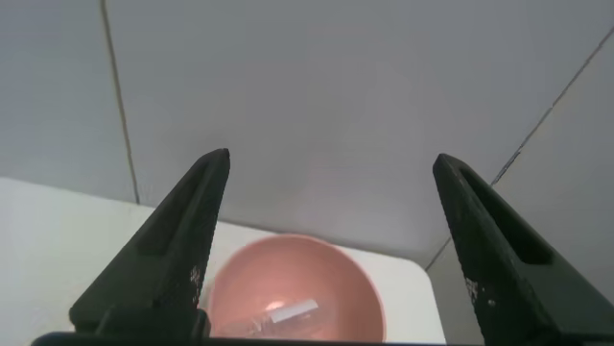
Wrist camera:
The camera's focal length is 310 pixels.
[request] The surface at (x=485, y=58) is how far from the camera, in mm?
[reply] About 260 mm
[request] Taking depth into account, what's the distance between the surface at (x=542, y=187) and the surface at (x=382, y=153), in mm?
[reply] About 184 mm
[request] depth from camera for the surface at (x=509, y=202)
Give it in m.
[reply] About 0.35 m
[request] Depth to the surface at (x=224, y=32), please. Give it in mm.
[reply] About 258 mm
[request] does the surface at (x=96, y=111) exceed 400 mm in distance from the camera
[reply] No
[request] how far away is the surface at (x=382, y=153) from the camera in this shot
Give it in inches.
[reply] About 13 in
